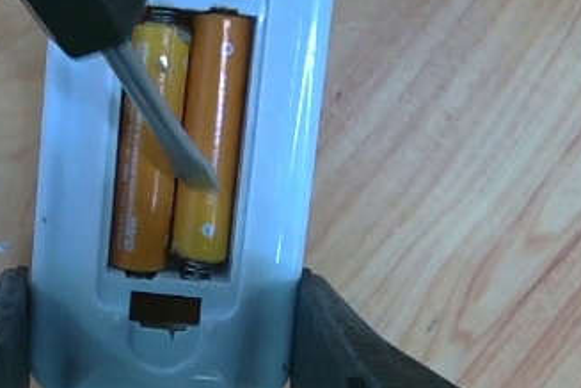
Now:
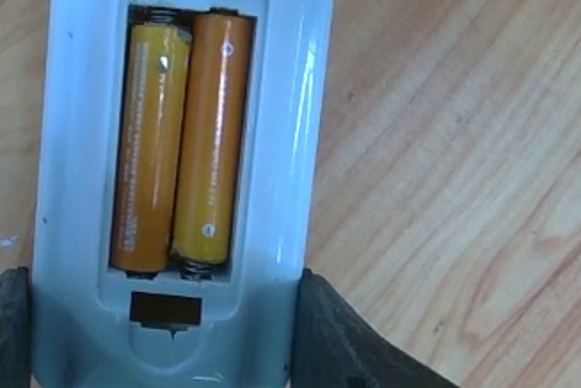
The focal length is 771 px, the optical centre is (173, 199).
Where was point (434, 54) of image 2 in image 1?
[421, 52]
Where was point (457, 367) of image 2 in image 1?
[451, 365]
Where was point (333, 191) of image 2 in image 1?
[323, 191]
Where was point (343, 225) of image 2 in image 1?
[334, 225]
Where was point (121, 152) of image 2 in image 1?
moved
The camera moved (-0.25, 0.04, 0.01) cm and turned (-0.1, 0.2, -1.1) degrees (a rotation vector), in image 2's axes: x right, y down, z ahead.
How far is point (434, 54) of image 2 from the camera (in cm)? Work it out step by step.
Same point in image 1: (421, 52)
Lens distortion: small
Without the rotation = (421, 52) rotated by (0.1, -0.2, 1.1) degrees = (421, 56)
Disparity in x = 421 − 434 = -13 px
Pixels from centre = 421 − 173 = 248 px
Depth = (focal length × move right − pixels from centre × move ahead) / disparity = (771 × (-0.25) − 248 × 0.01) / (-13) = (-192.75 − 2.48) / (-13) = -195.23 / (-13) = 15.0 cm
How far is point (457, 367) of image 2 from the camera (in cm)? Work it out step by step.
Same point in image 1: (451, 365)
Lens distortion: small
Without the rotation = (451, 365) rotated by (0.1, -0.2, 1.1) degrees = (445, 369)
Disparity in x = 445 − 457 = -12 px
Pixels from centre = 445 − 173 = 272 px
Depth = (focal length × move right − pixels from centre × move ahead) / disparity = (771 × (-0.25) − 272 × 0.01) / (-12) = (-192.75 − 2.72) / (-12) = -195.47 / (-12) = 16.3 cm
